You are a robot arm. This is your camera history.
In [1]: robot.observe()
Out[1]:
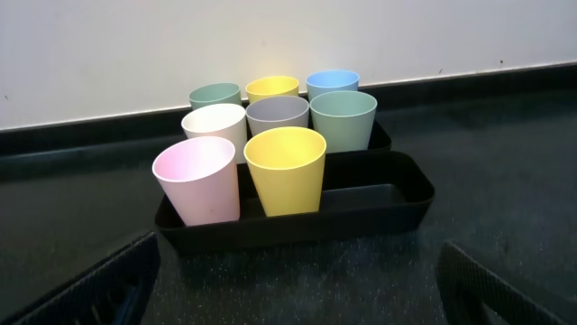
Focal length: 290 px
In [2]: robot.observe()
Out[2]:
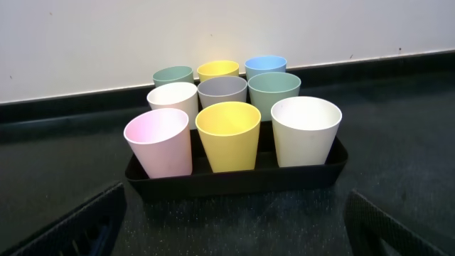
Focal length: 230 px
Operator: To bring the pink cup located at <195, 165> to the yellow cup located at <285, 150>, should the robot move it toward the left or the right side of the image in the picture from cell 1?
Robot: right
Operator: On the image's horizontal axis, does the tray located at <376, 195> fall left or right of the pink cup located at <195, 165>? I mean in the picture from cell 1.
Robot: right
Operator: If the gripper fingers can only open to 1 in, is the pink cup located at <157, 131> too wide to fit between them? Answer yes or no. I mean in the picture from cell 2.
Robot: yes
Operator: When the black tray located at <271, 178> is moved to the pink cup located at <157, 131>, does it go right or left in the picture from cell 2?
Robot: left
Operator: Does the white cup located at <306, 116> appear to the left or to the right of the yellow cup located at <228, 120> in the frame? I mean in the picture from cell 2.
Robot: right
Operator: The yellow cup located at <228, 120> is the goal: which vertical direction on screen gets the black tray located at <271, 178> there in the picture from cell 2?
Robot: up
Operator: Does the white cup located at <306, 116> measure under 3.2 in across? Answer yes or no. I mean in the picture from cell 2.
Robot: yes
